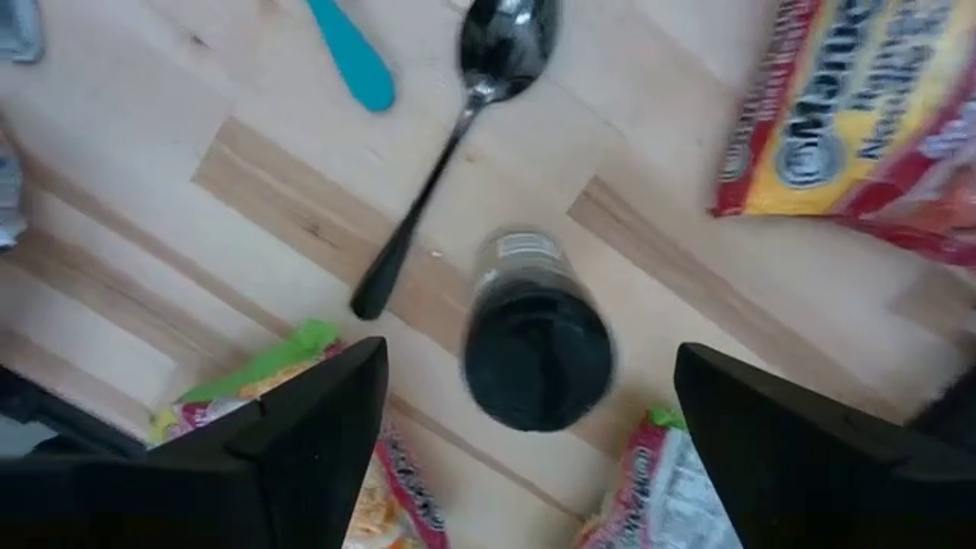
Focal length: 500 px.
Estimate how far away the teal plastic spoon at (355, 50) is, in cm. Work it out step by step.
Physical span ≈ 1.8 cm
Opposite edges: (333, 62), (369, 43)
Span in pixels = √((369 − 333)² + (62 − 43)²) = 41 px
Distance from the camera = focal length × physical span ÷ span in pixels = 500 × 1.8 ÷ 41 = 22.0 cm
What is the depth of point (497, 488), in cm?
27.3
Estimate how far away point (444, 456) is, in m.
0.268
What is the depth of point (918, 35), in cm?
16.9
